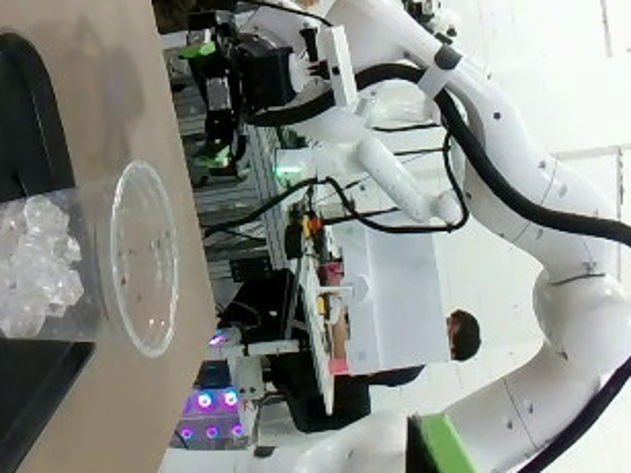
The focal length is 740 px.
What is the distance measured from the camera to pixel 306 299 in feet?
8.807

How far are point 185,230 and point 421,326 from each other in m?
1.745

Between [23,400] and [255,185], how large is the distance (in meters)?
2.137

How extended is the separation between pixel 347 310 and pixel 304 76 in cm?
204.0

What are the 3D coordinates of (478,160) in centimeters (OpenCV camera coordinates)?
(18.4, -8.5, 81.4)

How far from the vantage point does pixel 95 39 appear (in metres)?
0.701

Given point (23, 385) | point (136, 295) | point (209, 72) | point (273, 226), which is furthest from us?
point (273, 226)

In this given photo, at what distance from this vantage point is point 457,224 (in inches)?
99.92

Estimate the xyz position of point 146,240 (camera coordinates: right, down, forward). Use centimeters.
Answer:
(-8.7, 0.2, 37.5)

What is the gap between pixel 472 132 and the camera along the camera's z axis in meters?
0.830

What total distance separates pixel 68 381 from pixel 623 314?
0.596m

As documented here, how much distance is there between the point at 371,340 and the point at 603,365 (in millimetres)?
1845

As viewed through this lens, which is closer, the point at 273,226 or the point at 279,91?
the point at 279,91

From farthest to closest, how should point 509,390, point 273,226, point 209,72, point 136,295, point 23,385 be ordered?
point 273,226 > point 509,390 > point 209,72 > point 23,385 > point 136,295

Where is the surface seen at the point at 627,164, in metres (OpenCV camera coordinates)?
(1.843, -0.422, 4.081)

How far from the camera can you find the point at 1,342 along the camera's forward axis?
46.8 centimetres

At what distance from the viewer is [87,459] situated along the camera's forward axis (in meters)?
0.582

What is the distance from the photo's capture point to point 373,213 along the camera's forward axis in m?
2.833

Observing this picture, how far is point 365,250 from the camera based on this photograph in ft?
8.972

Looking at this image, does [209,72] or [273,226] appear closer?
[209,72]

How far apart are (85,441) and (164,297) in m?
0.278

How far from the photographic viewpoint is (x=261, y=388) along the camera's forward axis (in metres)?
2.961

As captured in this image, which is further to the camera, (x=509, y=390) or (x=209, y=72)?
(x=509, y=390)
